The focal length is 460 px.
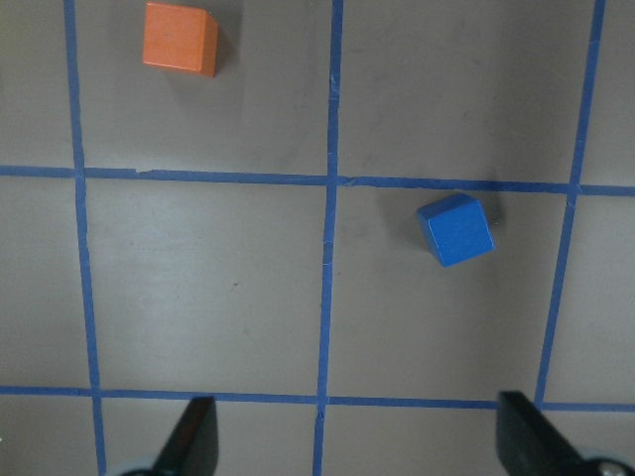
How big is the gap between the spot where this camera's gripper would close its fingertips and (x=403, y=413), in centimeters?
37.9

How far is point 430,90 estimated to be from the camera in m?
0.431

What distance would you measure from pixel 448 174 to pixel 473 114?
5.9 centimetres

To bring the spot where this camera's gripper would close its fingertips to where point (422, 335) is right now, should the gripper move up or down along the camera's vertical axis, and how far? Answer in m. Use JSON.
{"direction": "down", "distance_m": 0.045}

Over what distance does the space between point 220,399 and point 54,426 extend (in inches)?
7.50

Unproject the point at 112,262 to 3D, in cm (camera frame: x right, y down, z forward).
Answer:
(-21.0, 2.5, 46.7)

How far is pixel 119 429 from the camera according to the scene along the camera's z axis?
0.510 metres

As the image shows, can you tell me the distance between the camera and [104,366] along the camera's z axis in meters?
0.493

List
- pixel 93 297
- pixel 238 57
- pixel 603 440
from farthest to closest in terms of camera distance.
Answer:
1. pixel 603 440
2. pixel 93 297
3. pixel 238 57

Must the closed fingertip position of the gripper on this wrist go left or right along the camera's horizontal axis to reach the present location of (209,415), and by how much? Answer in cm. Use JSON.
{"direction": "left", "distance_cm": 4.4}

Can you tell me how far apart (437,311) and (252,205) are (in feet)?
0.717

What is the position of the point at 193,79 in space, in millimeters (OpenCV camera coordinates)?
(-116, -147, 428)

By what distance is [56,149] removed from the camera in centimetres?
44.2

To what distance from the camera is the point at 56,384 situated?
49.8 centimetres

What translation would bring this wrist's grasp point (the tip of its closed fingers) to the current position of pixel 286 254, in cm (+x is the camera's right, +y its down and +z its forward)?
(-4.5, -4.1, 30.6)

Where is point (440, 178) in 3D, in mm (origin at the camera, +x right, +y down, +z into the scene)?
(117, -57, 449)

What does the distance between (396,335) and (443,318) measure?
0.169 feet

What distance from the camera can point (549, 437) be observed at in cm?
11.5

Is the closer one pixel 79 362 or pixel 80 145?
pixel 80 145

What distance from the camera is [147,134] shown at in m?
0.439

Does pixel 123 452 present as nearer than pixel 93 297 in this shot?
No

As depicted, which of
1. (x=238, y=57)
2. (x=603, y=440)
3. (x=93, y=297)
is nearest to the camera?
(x=238, y=57)

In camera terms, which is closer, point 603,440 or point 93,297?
point 93,297

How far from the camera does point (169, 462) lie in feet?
0.362

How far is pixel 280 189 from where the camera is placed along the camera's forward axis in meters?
0.451

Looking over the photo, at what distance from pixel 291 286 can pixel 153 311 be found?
0.480ft

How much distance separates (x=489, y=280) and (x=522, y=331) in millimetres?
69
